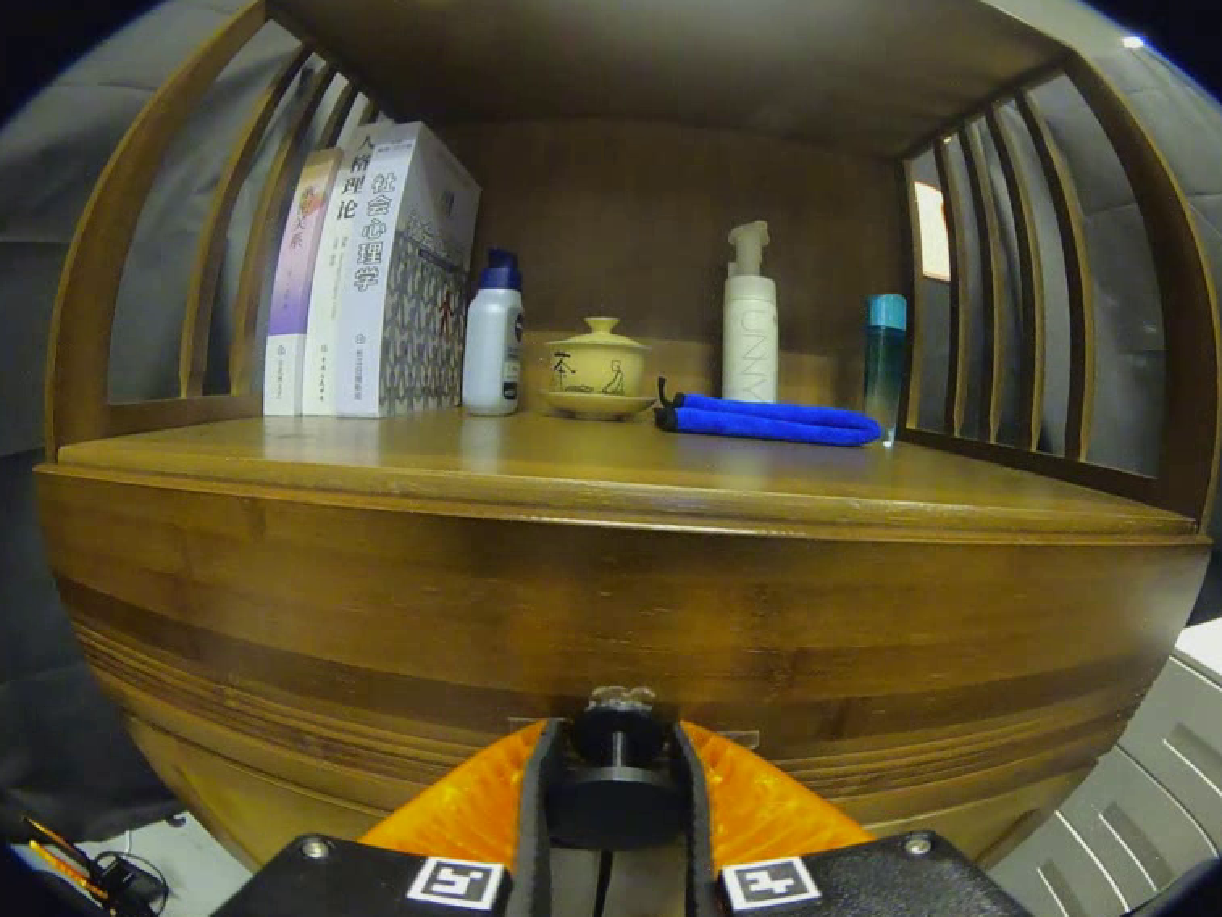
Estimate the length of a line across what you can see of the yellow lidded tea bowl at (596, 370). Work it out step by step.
Actual size ≈ 6.8 cm
Opposite edges: (548, 368), (646, 368)
Size in the image = 646 - 548 = 98 px
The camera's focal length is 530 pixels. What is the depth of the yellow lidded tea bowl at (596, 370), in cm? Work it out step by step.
Depth = focal length · actual size / size in the image = 530 · 6.8 / 98 = 36.8 cm
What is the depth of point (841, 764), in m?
0.140
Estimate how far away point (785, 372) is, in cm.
45.6
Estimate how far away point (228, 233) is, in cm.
21.5
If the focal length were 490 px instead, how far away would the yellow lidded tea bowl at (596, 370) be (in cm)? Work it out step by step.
Depth = focal length · actual size / size in the image = 490 · 6.8 / 98 = 34.0 cm
